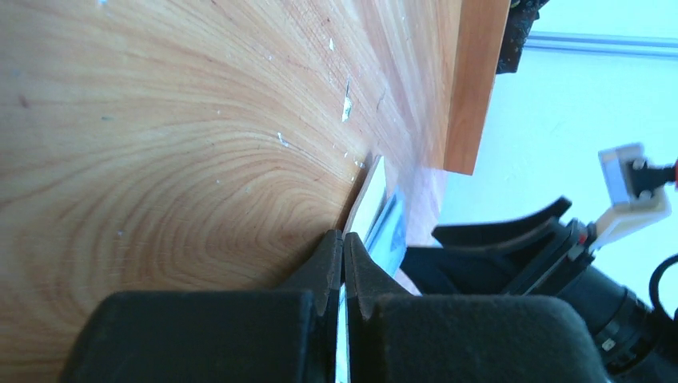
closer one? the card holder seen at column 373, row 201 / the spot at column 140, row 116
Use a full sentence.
Comparing how far the card holder seen at column 373, row 201 and the spot at column 140, row 116 are from the camera, the nearer is the spot at column 140, row 116.
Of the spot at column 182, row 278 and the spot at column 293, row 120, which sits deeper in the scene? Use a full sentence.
When the spot at column 182, row 278 and the spot at column 293, row 120 are compared by camera distance, the farther is the spot at column 293, row 120.
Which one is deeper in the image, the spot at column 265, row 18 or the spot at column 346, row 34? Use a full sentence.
Measured from the camera, the farther of the spot at column 346, row 34 and the spot at column 265, row 18 is the spot at column 346, row 34.
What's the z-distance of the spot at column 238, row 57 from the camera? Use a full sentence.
The range from the camera to the spot at column 238, row 57 is 7.6 cm.
